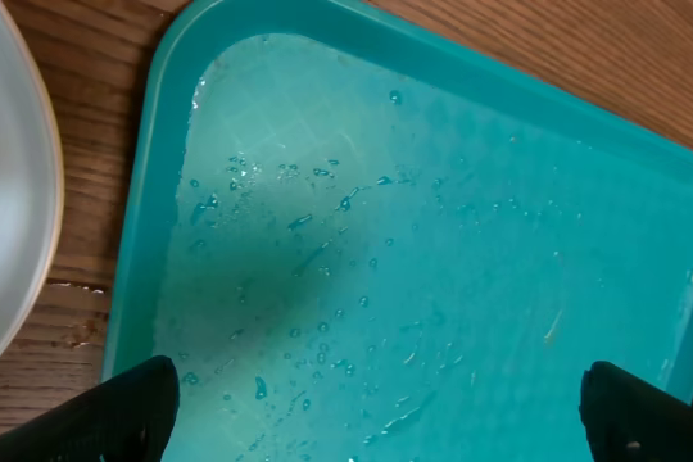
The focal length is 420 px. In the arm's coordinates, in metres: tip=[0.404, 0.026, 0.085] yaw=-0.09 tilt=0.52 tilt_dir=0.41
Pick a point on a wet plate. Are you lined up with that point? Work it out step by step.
Wet plate: at (417, 238)
Where the gripper would land: (284, 270)
Error right in the picture ~ 0.065 m
Error up in the picture ~ 0.008 m
Picture right, in the arm's axes = (cos(yaw), sin(yaw)) = (cos(-0.09), sin(-0.09)) = (0.996, -0.090)
Picture up, in the arm's axes = (-sin(yaw), cos(yaw)) = (0.090, 0.996)
Move = error right * picture right + error up * picture up = 0.065 * (0.996, -0.090) + 0.008 * (0.090, 0.996) = (0.065, 0.002) m
New position = tip + move = (0.404, 0.026) + (0.065, 0.002) = (0.469, 0.028) m
Length of the move = sqrt(0.065**2 + 0.002**2) = 0.065 m
Lined up (within 0.02 m)? 0.065 >= 0.02, so no
